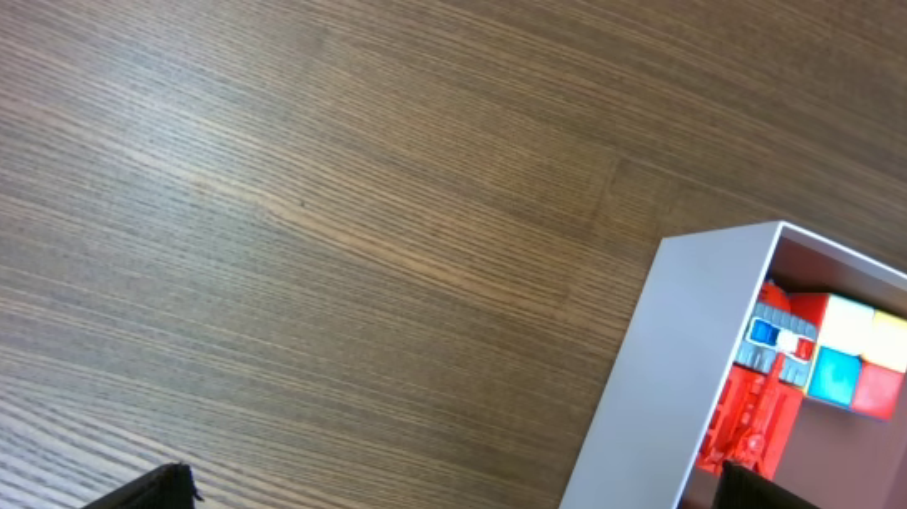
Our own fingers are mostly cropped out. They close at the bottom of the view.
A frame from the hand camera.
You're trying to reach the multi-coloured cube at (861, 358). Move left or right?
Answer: right
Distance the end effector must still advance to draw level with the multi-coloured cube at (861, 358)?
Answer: around 141 mm
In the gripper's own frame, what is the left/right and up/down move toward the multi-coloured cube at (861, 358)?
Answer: right by 188 mm / down by 61 mm
